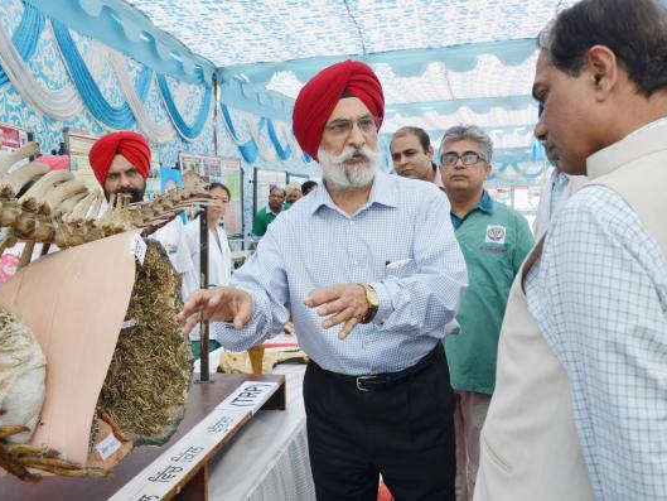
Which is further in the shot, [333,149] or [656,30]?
[333,149]

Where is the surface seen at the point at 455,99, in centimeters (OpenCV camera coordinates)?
(219, -271, 931)

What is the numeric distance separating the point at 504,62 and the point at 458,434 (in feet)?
13.5

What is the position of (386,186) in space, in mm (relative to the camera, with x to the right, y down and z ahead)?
(180, -219, 1775)

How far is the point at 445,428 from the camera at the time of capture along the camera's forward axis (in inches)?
66.9

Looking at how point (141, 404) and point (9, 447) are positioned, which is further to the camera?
point (141, 404)

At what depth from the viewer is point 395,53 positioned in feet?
18.6

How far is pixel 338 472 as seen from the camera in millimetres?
1710

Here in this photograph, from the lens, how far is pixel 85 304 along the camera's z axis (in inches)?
36.5

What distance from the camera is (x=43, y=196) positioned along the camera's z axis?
1017 mm

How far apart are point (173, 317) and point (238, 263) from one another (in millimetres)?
6157

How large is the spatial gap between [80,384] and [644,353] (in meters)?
0.87

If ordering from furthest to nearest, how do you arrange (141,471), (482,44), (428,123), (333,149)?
(428,123) → (482,44) → (333,149) → (141,471)

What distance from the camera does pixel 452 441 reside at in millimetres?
1726

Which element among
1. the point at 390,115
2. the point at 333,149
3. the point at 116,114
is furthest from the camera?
the point at 390,115

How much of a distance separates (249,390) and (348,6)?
3.75 meters

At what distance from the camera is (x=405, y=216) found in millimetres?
1711

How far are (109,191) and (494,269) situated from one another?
86.9 inches

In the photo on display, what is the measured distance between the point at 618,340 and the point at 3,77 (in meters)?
3.99

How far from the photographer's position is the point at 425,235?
5.55 feet

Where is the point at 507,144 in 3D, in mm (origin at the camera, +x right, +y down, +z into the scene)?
(5774, -3516, 17252)

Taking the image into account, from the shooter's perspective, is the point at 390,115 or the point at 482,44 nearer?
the point at 482,44

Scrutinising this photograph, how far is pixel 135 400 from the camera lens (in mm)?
1146
